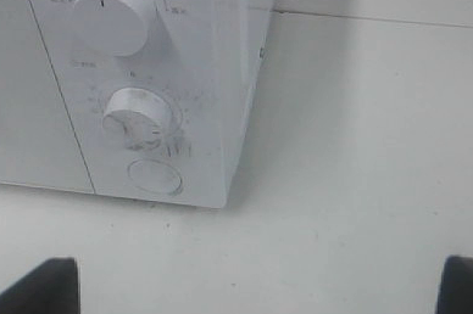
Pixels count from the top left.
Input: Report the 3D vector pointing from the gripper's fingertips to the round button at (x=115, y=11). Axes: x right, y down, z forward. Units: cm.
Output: (-6.7, -9.2, 16.1)
